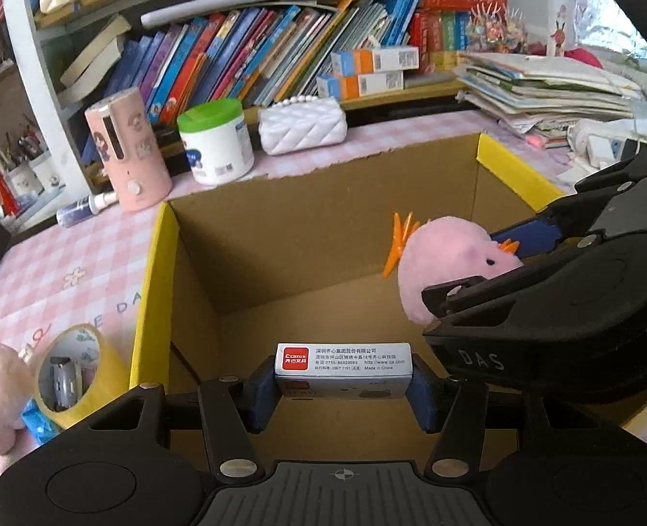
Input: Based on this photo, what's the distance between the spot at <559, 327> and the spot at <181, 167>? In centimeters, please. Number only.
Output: 58.4
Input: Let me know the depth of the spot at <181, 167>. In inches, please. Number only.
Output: 21.5
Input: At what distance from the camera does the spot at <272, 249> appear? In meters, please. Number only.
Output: 0.272
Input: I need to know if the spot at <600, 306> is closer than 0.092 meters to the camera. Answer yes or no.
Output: Yes.
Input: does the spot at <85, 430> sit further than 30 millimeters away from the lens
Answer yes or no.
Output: Yes.
